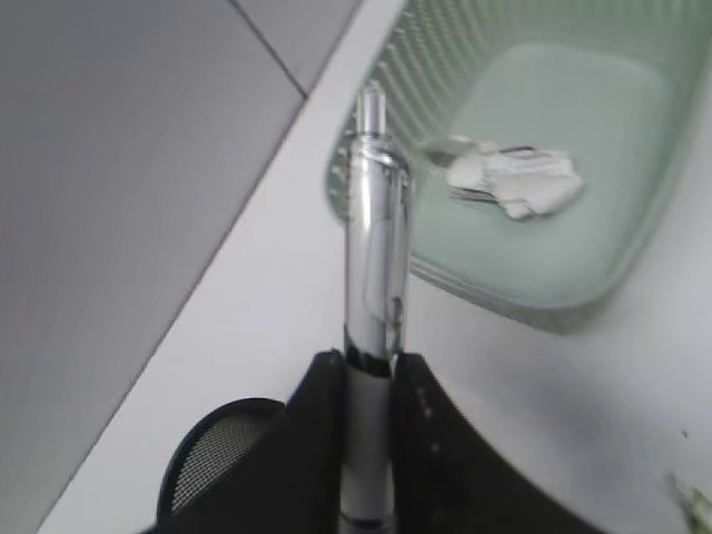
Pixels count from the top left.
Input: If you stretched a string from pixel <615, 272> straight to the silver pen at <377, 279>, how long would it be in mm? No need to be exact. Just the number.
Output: 143
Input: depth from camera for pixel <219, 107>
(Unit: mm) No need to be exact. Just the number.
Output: 354
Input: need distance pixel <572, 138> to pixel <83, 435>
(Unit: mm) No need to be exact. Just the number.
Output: 361
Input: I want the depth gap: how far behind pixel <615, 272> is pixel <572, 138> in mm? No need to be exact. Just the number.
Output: 116
